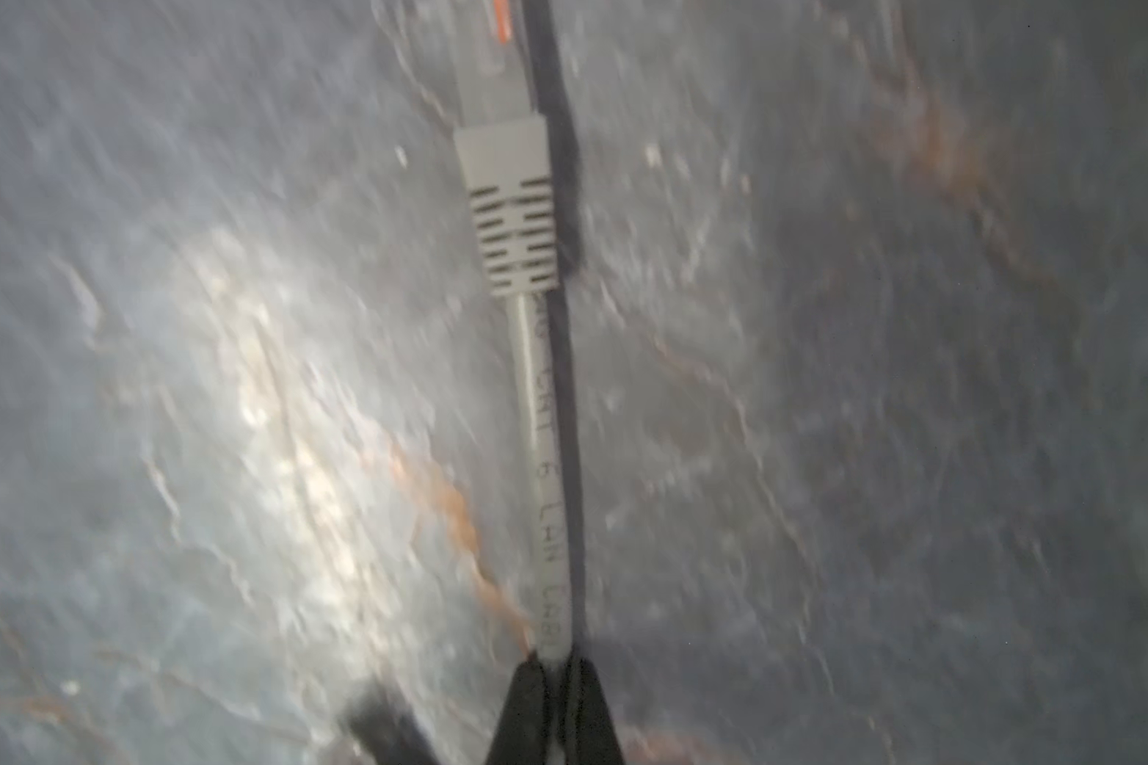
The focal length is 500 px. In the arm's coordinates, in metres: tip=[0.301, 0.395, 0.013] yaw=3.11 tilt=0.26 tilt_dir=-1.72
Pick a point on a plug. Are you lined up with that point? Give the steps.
Plug: at (509, 199)
Where the gripper would land: (541, 680)
Offset right in the picture ≈ -0.004 m
Offset up in the picture ≈ 0.082 m
Picture right, in the arm's axes = (cos(yaw), sin(yaw)) = (cos(3.11), sin(3.11)) = (-1.000, 0.032)
Picture up, in the arm's axes = (-sin(yaw), cos(yaw)) = (-0.032, -1.000)
Move = offset right * picture right + offset up * picture up = -0.004 * (-1.000, 0.032) + 0.082 * (-0.032, -1.000) = (0.001, -0.082) m
Target = tip + move = (0.301, 0.395) + (0.001, -0.082) = (0.302, 0.313) m
Length of the move = sqrt(0.001^2 + (-0.082)^2) = 0.082 m
Lined up (within 0.02 m)? 0.082 >= 0.02, so no
